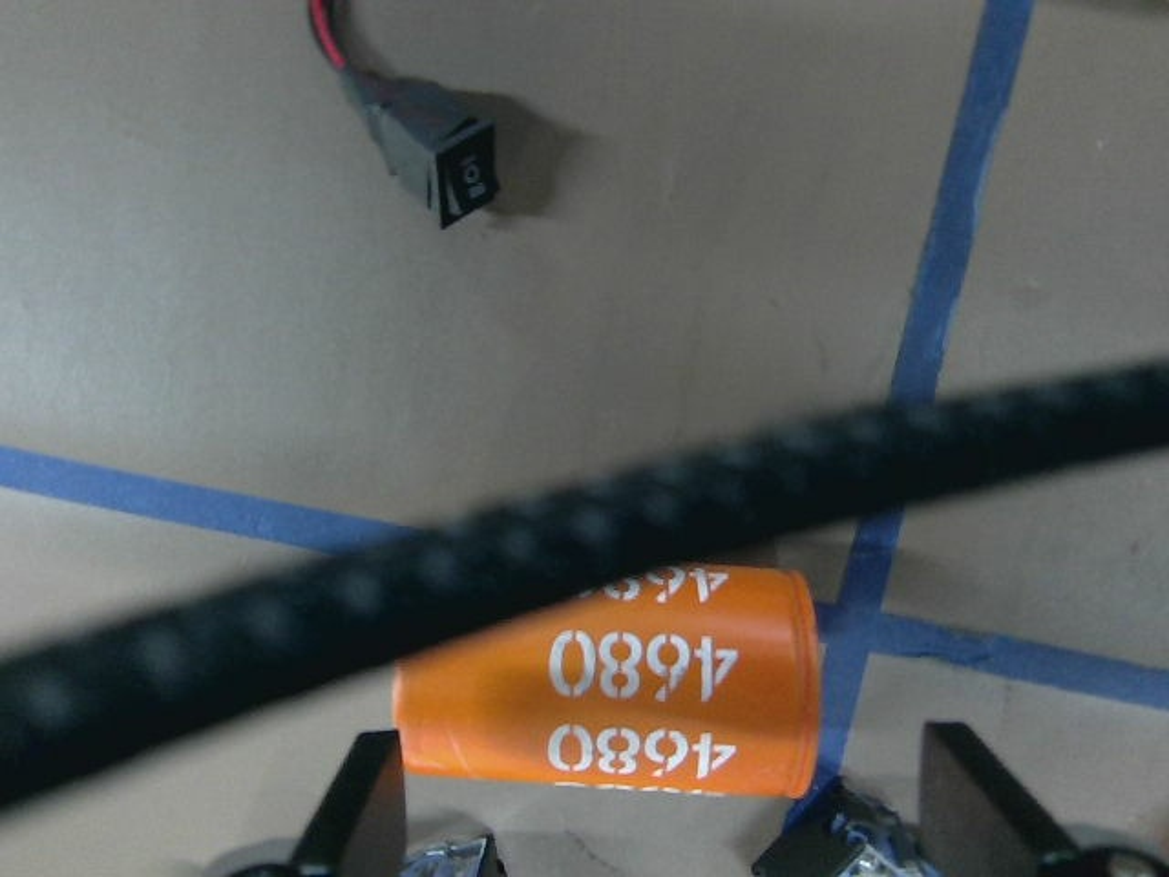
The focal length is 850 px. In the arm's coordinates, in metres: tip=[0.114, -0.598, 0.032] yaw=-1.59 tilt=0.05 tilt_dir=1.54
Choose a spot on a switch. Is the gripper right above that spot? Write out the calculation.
Switch: at (448, 156)
Spot straight below the gripper: (655, 745)
Error right in the picture ≈ -0.039 m
Error up in the picture ≈ 0.113 m
Picture right, in the arm's axes = (cos(yaw), sin(yaw)) = (cos(-1.59), sin(-1.59)) = (-0.019, -1.000)
Picture up, in the arm's axes = (-sin(yaw), cos(yaw)) = (1.000, -0.019)
Move = error right × picture right + error up × picture up = -0.039 × (-0.019, -1.000) + 0.113 × (1.000, -0.019) = (0.114, 0.037) m
Target = tip + move = (0.114, -0.598) + (0.114, 0.037) = (0.228, -0.561) m
Length of the move = √(0.114² + 0.037²) = 0.120 m
Lined up (within 0.02 m)? 0.120 ≥ 0.02, so no
